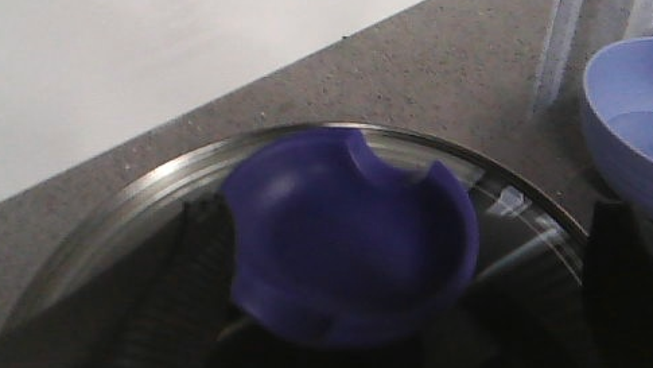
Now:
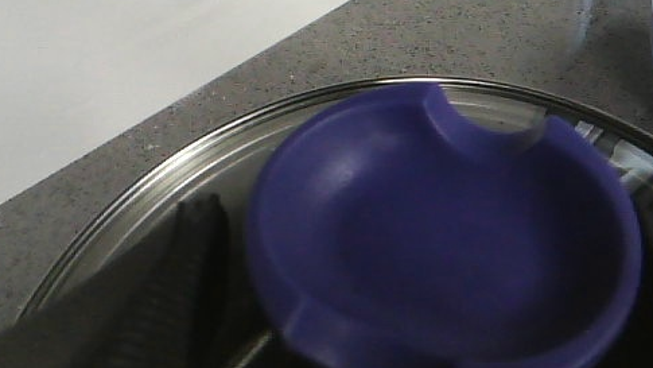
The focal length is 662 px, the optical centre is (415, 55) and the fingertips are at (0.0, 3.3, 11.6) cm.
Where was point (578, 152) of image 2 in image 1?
[450, 187]
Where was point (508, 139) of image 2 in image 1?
[405, 174]
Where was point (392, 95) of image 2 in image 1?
[324, 135]
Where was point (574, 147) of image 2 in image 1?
[448, 183]
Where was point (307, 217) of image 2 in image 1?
[253, 219]
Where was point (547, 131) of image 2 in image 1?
[431, 170]
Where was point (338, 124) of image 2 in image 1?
[281, 154]
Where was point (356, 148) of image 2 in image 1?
[293, 173]
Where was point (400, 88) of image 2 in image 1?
[332, 130]
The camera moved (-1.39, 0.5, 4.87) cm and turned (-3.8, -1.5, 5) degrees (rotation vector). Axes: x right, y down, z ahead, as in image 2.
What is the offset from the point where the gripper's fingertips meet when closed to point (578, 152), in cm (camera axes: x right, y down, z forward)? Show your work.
In image 1: (450, 187)
Lens distortion: small
Without the rotation = (450, 187) rotated by (3.8, 1.5, -5) degrees = (476, 138)
Parallax in x = 476 - 578 = -102 px
Pixels from centre = 476 - 415 = 61 px
Depth = (focal length * move right - pixels from centre * move ahead) / parallax = (662 * (-1.39) - 61 * 4.87) / (-102) = (-920.18 - 297.07) / (-102) = -1217.25 / (-102) = 11.9 cm
Right of the camera = (x - centre x) * depth / focal length = (578 - 415) * 11.9 / 662 = 2.9 cm
Down from the camera = (y - centre y) * depth / focal length = (152 - 55) * 11.9 / 662 = 1.7 cm
Offset = (right, down, depth) - fingertips = (2.9, 1.7, 11.9) - (0.0, 3.3, 11.6) = (2.9, -1.6, 0.3) cm
Is that point where the fingertips would close? maybe
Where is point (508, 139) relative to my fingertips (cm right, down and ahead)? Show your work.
In image 1: (405, 174)
Lens distortion: small
Without the rotation = (405, 174) rotated by (3.8, 1.5, -5) degrees = (431, 129)
Parallax in x = 431 - 508 = -77 px
Pixels from centre = 431 - 415 = 16 px
Depth = (focal length * move right - pixels from centre * move ahead) / parallax = (662 * (-1.39) - 16 * 4.87) / (-77) = (-920.18 - 77.92) / (-77) = -998.1 / (-77) = 13.0 cm
Right of the camera = (x - centre x) * depth / focal length = (508 - 415) * 13.0 / 662 = 1.8 cm
Down from the camera = (y - centre y) * depth / focal length = (139 - 55) * 13.0 / 662 = 1.6 cm
Offset = (right, down, depth) - fingertips = (1.8, 1.6, 13.0) - (0.0, 3.3, 11.6) = (1.8, -1.7, 1.4) cm
Is that point where the fingertips would close? no
